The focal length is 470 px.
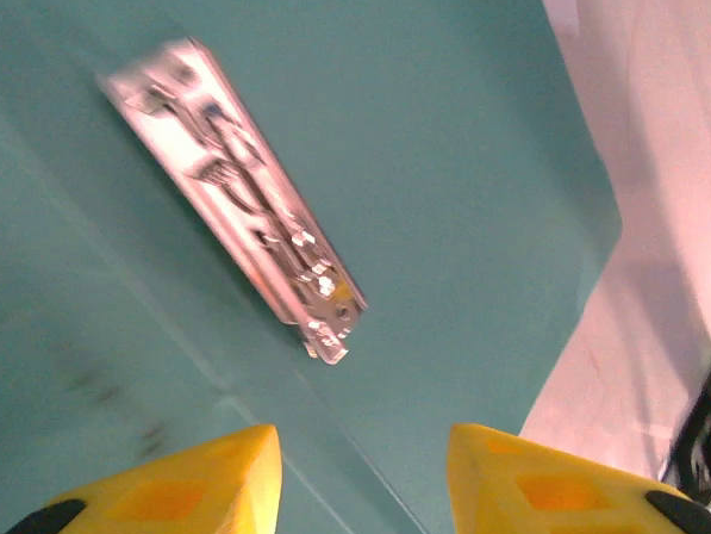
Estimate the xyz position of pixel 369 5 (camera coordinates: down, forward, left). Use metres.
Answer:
(-0.098, 0.176, -0.005)

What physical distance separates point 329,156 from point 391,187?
0.096 ft

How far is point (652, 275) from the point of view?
1.081ft

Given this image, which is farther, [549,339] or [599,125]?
[599,125]

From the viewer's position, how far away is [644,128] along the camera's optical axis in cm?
32.8

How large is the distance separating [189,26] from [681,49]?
1.336 ft

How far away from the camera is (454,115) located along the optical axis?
7.98 inches

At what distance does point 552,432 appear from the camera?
245 mm

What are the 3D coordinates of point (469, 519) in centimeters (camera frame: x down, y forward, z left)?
(4.2, 7.8, -1.9)

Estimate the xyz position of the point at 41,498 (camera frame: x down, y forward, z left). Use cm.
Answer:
(5.4, 10.8, 7.4)

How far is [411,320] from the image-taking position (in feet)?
0.601

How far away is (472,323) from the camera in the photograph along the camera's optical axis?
0.675 ft

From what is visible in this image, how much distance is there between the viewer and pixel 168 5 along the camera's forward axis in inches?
5.13

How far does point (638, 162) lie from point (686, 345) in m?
0.158

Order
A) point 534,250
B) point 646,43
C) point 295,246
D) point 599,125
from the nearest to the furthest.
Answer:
point 295,246, point 534,250, point 599,125, point 646,43

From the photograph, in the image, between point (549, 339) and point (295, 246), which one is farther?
point (549, 339)

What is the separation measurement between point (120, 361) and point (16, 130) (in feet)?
0.197

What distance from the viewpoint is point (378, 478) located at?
17.1cm

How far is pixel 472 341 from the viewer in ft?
0.674

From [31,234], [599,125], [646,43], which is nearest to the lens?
[31,234]

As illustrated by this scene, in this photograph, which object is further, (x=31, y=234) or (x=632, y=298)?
(x=632, y=298)

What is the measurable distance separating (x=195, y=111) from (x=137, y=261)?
44 mm

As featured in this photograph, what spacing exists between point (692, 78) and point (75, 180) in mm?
466
